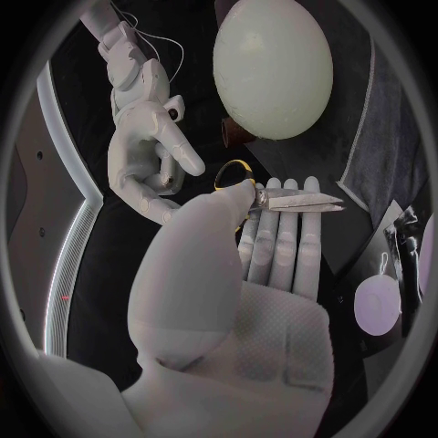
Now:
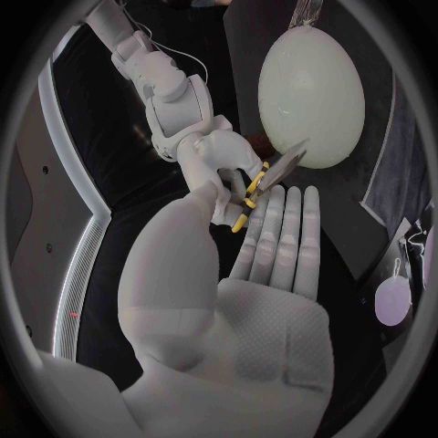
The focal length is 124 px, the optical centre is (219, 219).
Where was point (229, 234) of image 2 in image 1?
hidden
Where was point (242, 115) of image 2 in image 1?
hidden
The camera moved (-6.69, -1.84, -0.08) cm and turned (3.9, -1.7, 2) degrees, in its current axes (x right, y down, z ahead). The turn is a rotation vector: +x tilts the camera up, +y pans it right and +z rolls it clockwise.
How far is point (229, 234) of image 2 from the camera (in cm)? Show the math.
Match in image 1: hidden, so can't triangulate
Depth by eye ~ 68.2 cm
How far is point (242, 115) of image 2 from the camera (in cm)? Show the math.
Match in image 1: hidden, so can't triangulate
Depth by eye ~ 52.3 cm
